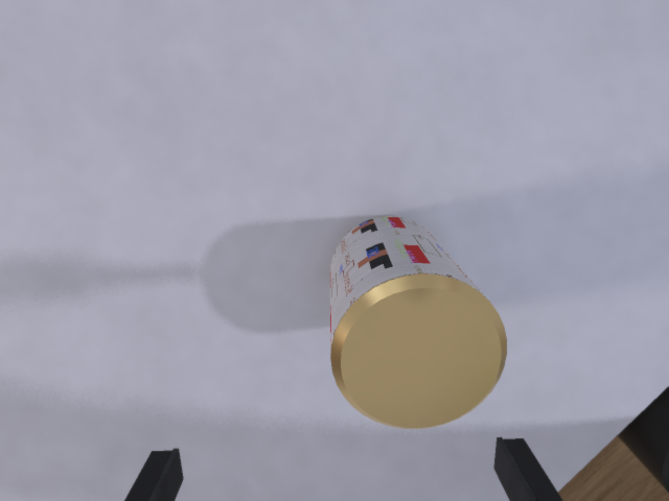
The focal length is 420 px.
1. Kindly provide the distance between point (577, 134) and point (98, 21). Answer in metres. Round it.
The direct distance between point (577, 134) and point (98, 21) works out to 0.28m.
2. The can at (410, 328) closer than point (165, 431)? (yes/no)
yes
3. If I'm looking through this camera, how far away is point (98, 21) in metres? Round it.
The distance between the camera and point (98, 21) comes out to 0.23m.
4. Please tell me the depth of point (266, 175) as seen from the camera. Answer in metres. Round it.
Relative to the camera, point (266, 175) sits at a depth of 0.26m.
5. The can at (410, 328) is how far from point (266, 175) in metres? Round it.
The real-world distance between point (266, 175) and the can at (410, 328) is approximately 0.14m.
6. Judging from the image, how far is point (152, 186) from point (591, 340) in metres? Round it.
The direct distance between point (152, 186) and point (591, 340) works out to 0.31m.
7. Please give distance of point (25, 138) from point (165, 431). Answer in metres. Round it.
Point (25, 138) and point (165, 431) sit about 0.22m from each other.
